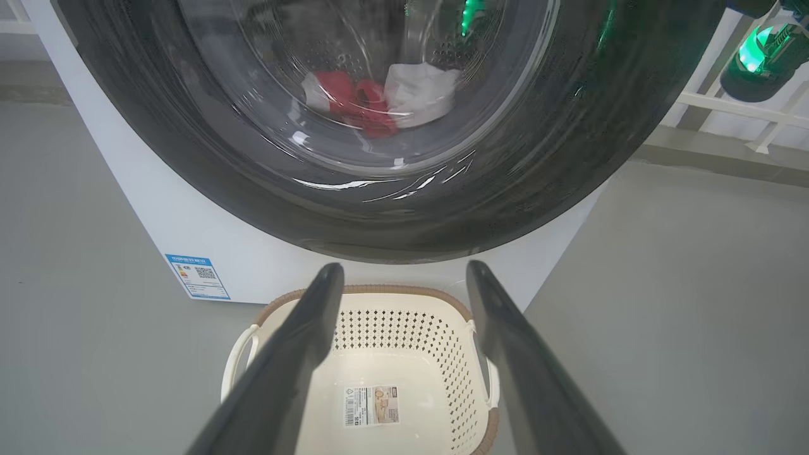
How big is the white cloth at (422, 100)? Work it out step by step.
Physical span ≈ 7.1 cm
Endpoints: (422, 63), (422, 124)
Span in pixels = 124 - 63 = 61 px
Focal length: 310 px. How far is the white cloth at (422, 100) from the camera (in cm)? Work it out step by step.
Distance from the camera = focal length · physical span / span in pixels = 310 · 7.1 / 61 = 36.1 cm
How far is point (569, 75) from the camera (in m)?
0.249
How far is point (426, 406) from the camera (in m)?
0.439
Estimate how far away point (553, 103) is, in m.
0.264
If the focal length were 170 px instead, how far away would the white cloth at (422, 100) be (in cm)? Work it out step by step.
Distance from the camera = focal length · physical span / span in pixels = 170 · 7.1 / 61 = 19.8 cm
